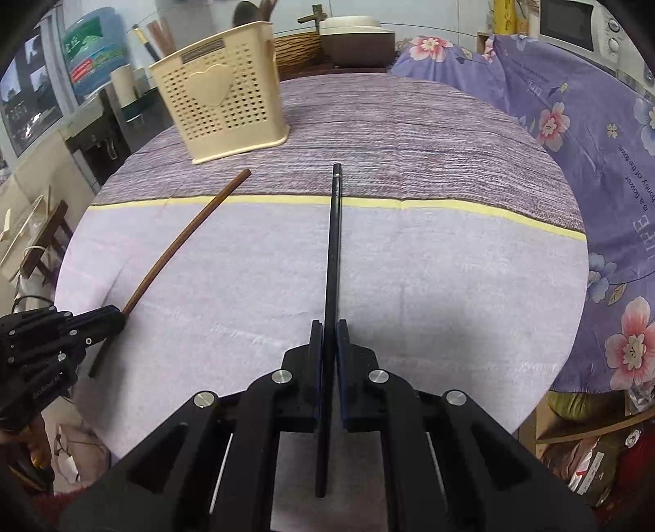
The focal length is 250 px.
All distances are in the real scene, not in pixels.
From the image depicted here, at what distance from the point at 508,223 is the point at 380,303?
0.124 m

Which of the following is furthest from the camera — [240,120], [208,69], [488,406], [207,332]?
[240,120]

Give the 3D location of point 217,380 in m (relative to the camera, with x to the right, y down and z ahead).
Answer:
(-0.061, 0.064, 0.118)

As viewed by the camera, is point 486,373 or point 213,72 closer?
point 486,373

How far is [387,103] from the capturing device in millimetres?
332

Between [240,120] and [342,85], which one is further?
[342,85]

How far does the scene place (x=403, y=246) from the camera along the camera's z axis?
15.7 centimetres

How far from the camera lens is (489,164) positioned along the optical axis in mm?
200

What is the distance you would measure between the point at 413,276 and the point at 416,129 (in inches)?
8.46

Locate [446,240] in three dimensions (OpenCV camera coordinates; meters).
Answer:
(0.079, -0.016, 0.154)

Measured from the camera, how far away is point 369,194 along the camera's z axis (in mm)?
194

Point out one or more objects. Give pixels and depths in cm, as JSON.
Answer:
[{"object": "utensil holder", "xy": [225, 94], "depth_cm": 21.2}, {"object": "black chopstick", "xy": [334, 245], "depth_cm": 16.1}, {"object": "brown chopstick", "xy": [181, 240], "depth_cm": 19.1}]

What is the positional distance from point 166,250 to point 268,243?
0.101 metres

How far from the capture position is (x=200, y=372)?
122 mm

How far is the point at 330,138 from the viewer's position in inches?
10.46

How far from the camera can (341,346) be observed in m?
0.097

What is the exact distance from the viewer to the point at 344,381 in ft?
0.254

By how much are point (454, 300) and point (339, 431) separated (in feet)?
0.303
